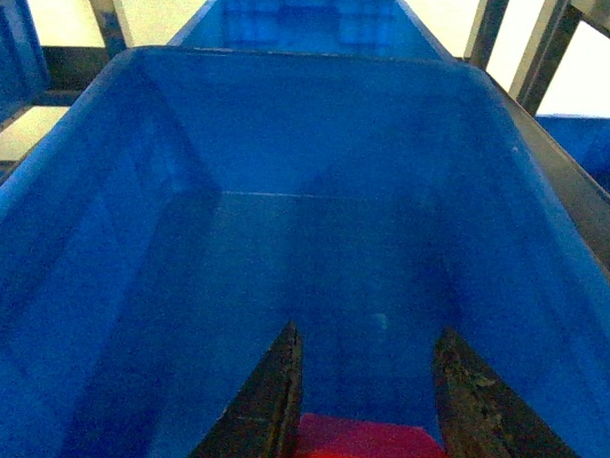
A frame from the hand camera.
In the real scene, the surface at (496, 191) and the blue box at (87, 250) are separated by 30 cm, point to point.
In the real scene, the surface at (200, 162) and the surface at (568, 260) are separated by 38 cm, point to point.
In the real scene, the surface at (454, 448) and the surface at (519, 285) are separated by 23 cm, point to point.
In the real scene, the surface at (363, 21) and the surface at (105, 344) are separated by 71 cm, point to point.
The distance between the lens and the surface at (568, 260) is 24 cm.
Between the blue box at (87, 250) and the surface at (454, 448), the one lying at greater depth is the blue box at (87, 250).
